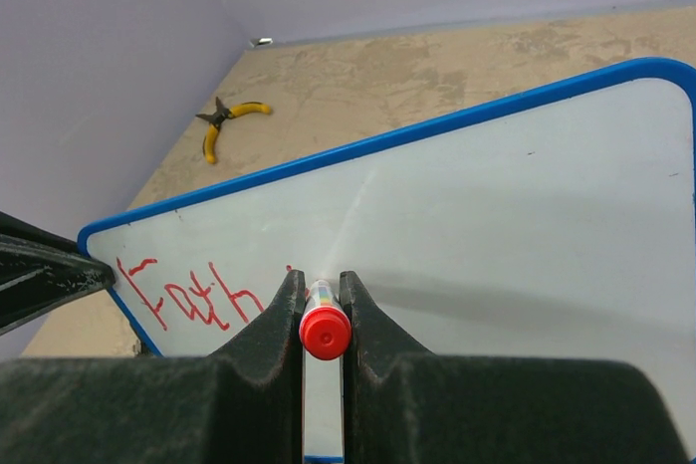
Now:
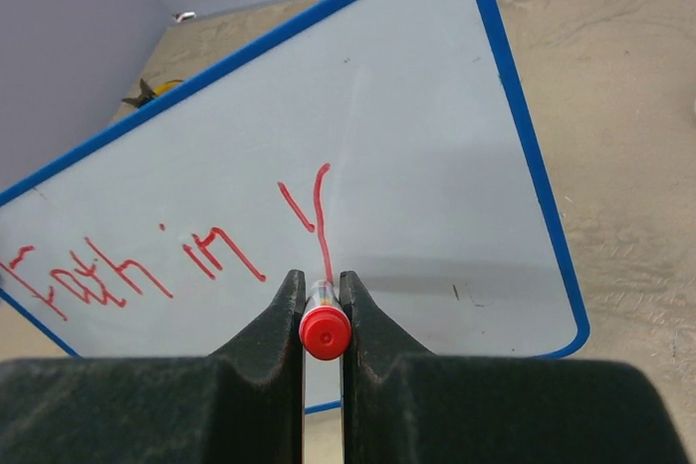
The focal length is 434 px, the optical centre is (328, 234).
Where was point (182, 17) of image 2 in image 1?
[259, 42]
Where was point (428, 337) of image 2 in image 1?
hidden
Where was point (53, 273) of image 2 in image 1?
[167, 286]
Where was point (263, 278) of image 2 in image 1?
hidden
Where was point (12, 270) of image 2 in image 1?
[130, 276]
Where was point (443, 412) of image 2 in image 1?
on the gripper
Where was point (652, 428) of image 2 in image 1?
on the gripper
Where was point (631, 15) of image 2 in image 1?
out of view
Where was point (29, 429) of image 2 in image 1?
on the gripper
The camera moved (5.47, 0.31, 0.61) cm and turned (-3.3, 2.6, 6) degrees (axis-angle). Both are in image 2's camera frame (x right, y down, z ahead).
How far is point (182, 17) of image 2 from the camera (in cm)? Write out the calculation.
Match in image 1: (259, 42)
Lens distortion: small
Without the rotation = (259, 42) rotated by (3.3, -2.6, -6) degrees = (215, 19)
Parallax in x = 215 − 182 = 33 px
Pixels from centre = 215 − 328 = -113 px
Depth = (focal length × move right − pixels from centre × move ahead) ÷ parallax = (434 × 5.47 − (-113) × 0.61) ÷ 33 = (2373.98 − (-68.93)) ÷ 33 = 2442.91 ÷ 33 = 74.0 cm
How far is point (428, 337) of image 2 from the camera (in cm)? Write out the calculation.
Match in image 1: hidden, so can't triangulate
Estimated depth ≈ 22.6 cm
